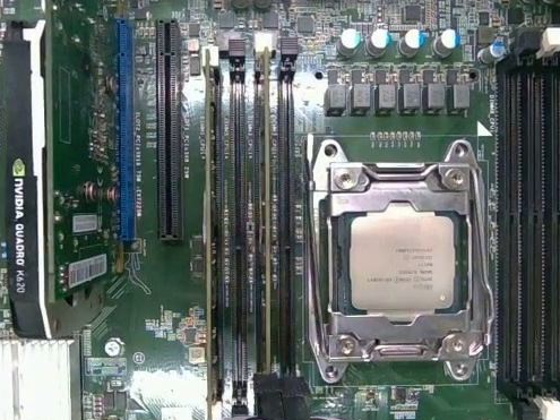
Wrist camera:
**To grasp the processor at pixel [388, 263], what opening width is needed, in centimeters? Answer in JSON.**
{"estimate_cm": 4.4}

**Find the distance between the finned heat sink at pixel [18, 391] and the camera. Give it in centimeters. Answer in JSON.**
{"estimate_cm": 18.1}

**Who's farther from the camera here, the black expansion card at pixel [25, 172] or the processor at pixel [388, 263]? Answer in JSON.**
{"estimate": "processor"}

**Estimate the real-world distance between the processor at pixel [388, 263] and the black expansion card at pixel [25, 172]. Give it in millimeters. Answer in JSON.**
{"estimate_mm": 137}

